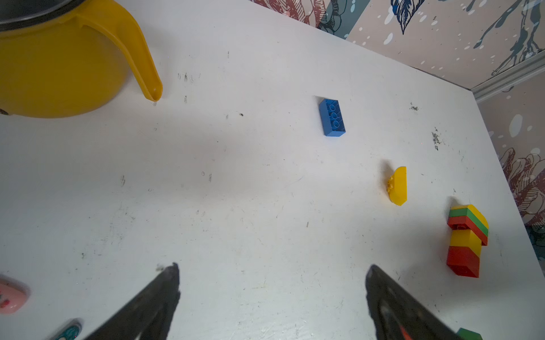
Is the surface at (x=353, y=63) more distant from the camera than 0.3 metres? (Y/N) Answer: Y.
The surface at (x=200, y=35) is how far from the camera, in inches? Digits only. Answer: 12.8
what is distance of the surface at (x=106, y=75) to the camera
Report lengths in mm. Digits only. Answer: 208
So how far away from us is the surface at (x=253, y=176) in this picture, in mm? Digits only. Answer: 284
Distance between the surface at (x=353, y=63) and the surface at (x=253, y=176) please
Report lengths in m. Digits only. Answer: 0.375
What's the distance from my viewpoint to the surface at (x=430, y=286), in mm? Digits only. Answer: 341
